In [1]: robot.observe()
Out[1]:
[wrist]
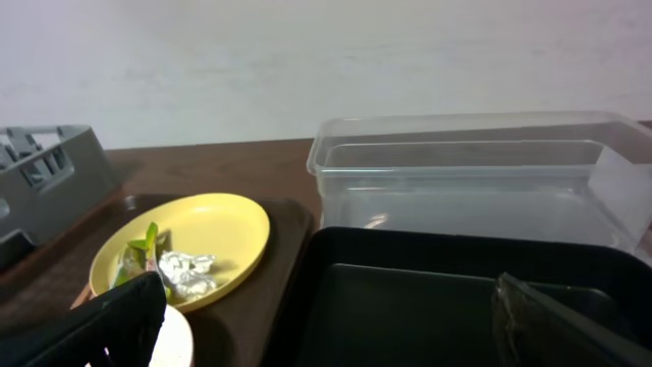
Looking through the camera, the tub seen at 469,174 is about 293 mm away.
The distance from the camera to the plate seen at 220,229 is 393 mm.
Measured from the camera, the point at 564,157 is 368 mm away.
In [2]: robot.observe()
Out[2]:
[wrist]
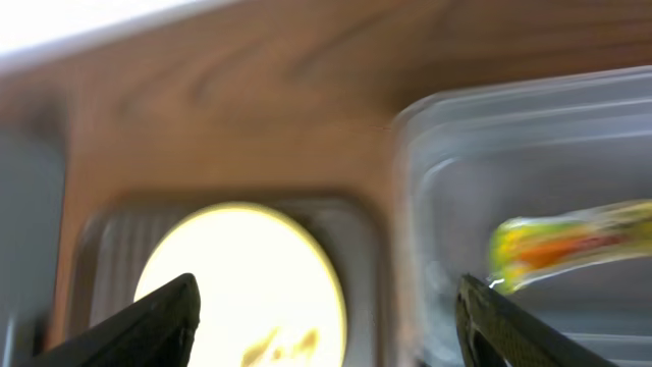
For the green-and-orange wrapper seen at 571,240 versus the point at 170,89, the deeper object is the point at 170,89.
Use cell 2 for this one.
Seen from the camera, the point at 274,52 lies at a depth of 313 mm.
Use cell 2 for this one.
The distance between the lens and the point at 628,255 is 209 mm.
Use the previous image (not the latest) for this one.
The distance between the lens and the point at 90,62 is 585 mm.
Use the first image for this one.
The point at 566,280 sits 279 mm from the camera.
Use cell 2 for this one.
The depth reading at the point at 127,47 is 358 mm.
